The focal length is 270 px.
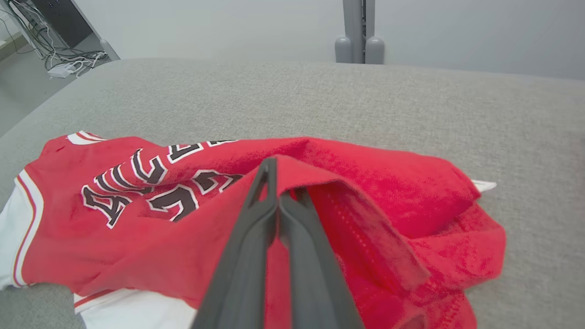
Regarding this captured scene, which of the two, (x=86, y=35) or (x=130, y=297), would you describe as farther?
(x=86, y=35)

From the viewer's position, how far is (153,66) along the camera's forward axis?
472 millimetres

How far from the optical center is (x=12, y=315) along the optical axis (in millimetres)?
211

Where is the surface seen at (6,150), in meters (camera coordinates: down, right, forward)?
(-0.020, -0.440, 0.383)

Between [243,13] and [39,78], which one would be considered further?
[39,78]

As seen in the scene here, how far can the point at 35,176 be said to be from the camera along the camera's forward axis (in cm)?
27.5

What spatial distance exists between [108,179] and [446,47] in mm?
609

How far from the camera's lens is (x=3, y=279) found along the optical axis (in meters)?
0.21

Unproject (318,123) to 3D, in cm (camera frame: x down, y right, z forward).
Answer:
(-4.1, 2.6, 26.7)

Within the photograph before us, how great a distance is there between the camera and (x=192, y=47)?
842 mm

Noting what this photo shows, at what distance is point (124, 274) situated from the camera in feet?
0.57

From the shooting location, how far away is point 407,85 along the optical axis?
0.29 metres

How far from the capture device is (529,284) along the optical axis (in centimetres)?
15.1

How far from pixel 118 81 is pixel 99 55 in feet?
4.90

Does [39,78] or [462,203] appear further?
[39,78]

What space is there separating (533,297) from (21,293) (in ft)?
1.23

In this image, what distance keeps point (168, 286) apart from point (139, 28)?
987mm

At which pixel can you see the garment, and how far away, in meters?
(149, 221), 0.203 meters
